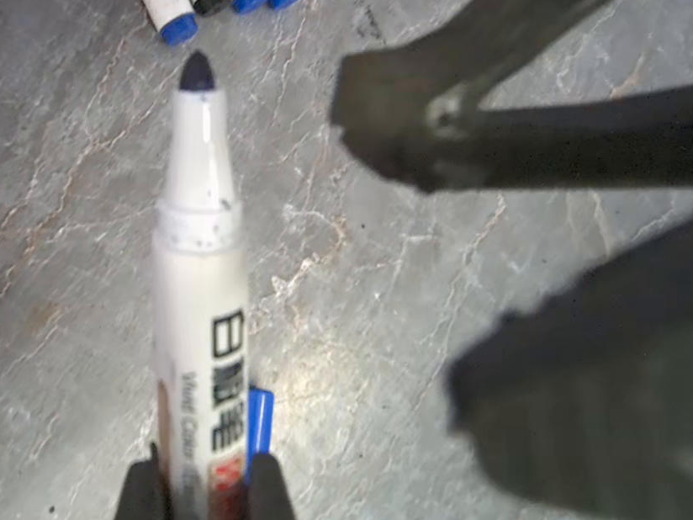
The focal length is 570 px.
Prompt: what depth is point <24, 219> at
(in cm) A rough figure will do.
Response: 16 centimetres

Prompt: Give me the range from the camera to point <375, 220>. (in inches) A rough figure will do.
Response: 9 inches

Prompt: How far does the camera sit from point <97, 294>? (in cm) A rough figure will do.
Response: 17 centimetres

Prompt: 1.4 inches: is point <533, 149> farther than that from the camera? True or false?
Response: True

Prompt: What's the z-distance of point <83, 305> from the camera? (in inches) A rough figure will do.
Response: 7 inches

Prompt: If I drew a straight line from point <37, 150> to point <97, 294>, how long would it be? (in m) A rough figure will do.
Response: 0.05 metres

